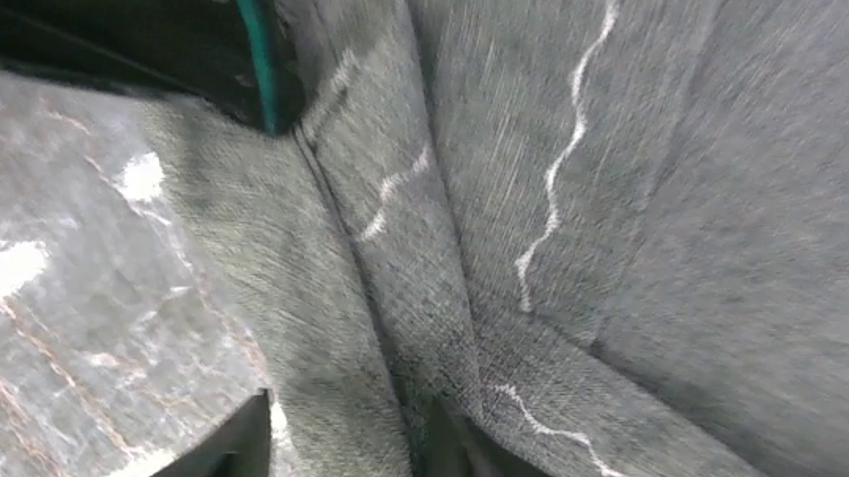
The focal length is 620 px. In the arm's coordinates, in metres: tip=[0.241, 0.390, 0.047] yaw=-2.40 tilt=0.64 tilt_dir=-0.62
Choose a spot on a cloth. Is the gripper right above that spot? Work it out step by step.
Cloth: pixel (558, 205)
Spot straight below the gripper: (359, 390)
Gap right in the image ≈ 0.050 m
Gap up in the image ≈ 0.048 m
Image right, in the arm's axes = (cos(yaw), sin(yaw)) = (cos(-2.40), sin(-2.40)) = (-0.737, -0.675)
Image up, in the arm's axes = (-sin(yaw), cos(yaw)) = (0.675, -0.737)
Move = gap right × image right + gap up × image up = 0.050 × (-0.737, -0.675) + 0.048 × (0.675, -0.737) = (-0.004, -0.069) m
New position = tip + move = (0.241, 0.390) + (-0.004, -0.069) = (0.237, 0.321) m
Length of the move = √((-0.004)² + (-0.069)²) = 0.069 m
Lined up (within 0.02 m)? 0.069 ≥ 0.02, so no
